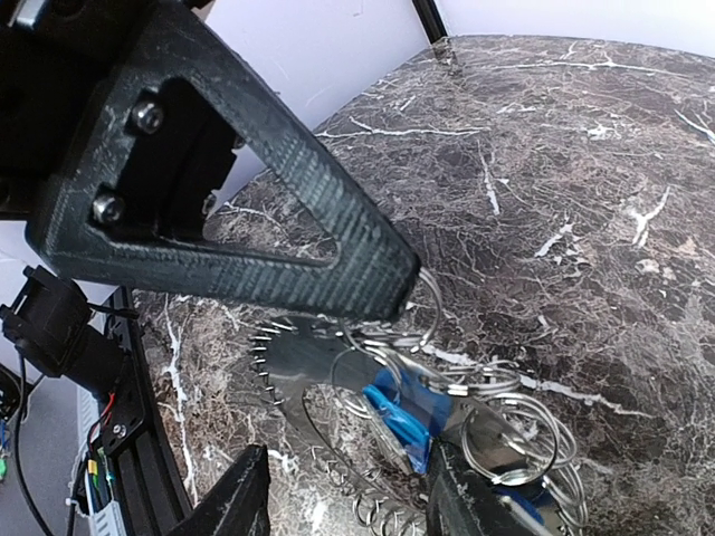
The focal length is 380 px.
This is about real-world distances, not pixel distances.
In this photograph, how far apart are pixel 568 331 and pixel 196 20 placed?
22.5 centimetres

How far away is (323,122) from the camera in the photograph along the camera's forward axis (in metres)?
0.564

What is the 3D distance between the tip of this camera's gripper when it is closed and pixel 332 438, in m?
0.139

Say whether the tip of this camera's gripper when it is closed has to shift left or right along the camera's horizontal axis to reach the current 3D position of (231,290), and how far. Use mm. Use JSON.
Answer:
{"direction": "left", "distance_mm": 23}

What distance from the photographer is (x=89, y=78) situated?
0.200ft

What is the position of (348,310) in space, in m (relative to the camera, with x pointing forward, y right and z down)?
(0.074, 0.000, 0.008)

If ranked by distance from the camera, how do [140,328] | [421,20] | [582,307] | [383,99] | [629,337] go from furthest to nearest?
[421,20]
[383,99]
[140,328]
[582,307]
[629,337]

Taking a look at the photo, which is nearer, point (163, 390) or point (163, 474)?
point (163, 474)

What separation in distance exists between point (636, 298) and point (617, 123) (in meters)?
0.198

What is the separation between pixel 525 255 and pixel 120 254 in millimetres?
244

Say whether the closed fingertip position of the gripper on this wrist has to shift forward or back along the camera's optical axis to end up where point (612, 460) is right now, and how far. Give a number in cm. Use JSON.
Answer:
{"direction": "forward", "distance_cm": 4.6}

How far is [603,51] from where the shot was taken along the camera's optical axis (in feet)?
1.205

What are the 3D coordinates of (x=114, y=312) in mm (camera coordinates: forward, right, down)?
(405, -282, 52)

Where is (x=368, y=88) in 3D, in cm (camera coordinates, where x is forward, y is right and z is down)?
(58.2, 3.5, -29.6)

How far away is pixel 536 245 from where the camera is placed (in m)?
0.245

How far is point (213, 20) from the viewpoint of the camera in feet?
1.512

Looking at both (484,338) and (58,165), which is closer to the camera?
(58,165)

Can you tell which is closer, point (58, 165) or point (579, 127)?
point (58, 165)

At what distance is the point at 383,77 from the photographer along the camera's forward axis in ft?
1.938

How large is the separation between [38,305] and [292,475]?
27.3cm

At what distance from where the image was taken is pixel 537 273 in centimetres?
23.1

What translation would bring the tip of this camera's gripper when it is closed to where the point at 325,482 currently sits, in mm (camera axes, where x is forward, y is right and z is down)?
(110, -13, 75)

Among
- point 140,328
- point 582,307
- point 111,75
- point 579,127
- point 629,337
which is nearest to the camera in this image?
point 111,75

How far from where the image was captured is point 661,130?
0.813 feet

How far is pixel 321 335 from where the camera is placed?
108mm

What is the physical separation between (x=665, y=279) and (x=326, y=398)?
0.764ft

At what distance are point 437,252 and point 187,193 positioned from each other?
8.71 inches
